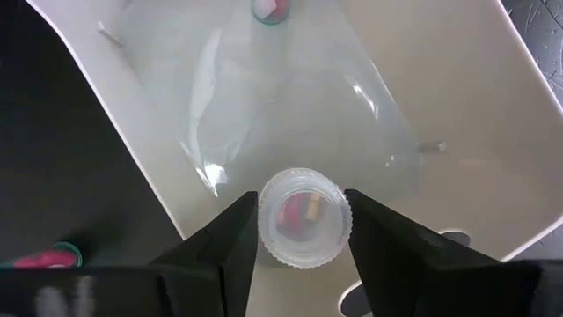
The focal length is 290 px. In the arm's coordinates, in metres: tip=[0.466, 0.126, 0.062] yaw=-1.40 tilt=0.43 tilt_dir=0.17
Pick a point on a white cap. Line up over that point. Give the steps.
White cap: pixel (303, 207)
Spot straight below the gripper: (307, 204)
Gap right in the picture ≈ -0.002 m
Gap up in the picture ≈ 0.000 m
Picture right, in the arm's axes = (cos(yaw), sin(yaw)) = (cos(-1.40), sin(-1.40)) = (0.170, -0.985)
Picture up, in the arm's axes = (-sin(yaw), cos(yaw)) = (0.985, 0.170)
Move = gap right × picture right + gap up × picture up = -0.002 × (0.170, -0.985) + 0.000 × (0.985, 0.170) = (0.000, 0.002) m
New position = tip + move = (0.466, 0.126) + (0.000, 0.002) = (0.466, 0.128) m
Length of the move = √(0.000² + 0.002²) = 0.002 m
Already lined up (within 0.02 m)? 0.002 < 0.02, so yes
